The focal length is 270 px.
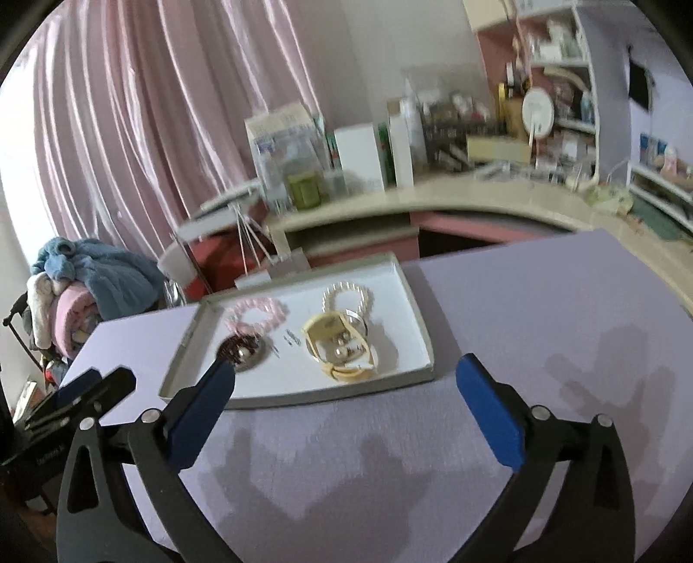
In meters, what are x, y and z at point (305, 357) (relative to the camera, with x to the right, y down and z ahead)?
(-0.044, 0.081, 0.278)

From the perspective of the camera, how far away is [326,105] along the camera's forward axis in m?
0.768

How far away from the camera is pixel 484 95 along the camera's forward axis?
751mm

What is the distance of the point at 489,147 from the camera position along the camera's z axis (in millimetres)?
673

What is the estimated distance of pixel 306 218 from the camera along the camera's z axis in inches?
25.60

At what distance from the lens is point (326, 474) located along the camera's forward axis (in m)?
0.170

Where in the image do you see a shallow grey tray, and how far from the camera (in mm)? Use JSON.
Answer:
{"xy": [303, 396], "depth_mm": 217}

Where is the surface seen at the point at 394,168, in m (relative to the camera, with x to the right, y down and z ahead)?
(0.139, -0.327, 0.713)

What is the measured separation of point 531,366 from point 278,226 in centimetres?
60.8

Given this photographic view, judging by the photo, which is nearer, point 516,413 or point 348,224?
point 516,413

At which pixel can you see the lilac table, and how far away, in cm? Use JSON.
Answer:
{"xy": [542, 312], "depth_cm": 24.0}

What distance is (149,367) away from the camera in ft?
1.022

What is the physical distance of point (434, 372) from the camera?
0.743 feet

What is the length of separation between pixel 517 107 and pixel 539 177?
0.302m

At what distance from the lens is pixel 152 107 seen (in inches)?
25.62

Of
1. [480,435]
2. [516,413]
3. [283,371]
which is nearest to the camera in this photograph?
[516,413]

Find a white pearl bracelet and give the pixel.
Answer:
(349,295)

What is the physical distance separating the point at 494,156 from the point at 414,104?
12.18 inches

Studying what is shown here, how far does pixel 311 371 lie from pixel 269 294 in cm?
15.8

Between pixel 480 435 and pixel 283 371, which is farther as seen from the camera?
pixel 283 371

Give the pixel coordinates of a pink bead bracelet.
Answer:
(258, 314)
